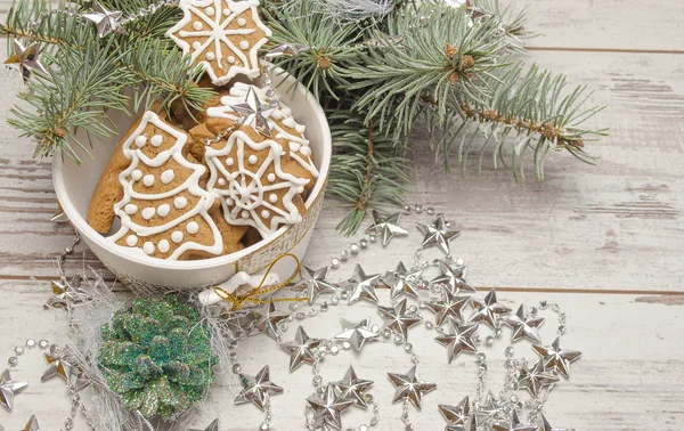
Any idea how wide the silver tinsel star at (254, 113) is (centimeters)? 2.5 cm.
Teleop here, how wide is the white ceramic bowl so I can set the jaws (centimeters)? 13.5 cm.
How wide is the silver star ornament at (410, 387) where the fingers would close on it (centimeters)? 2.6 cm.
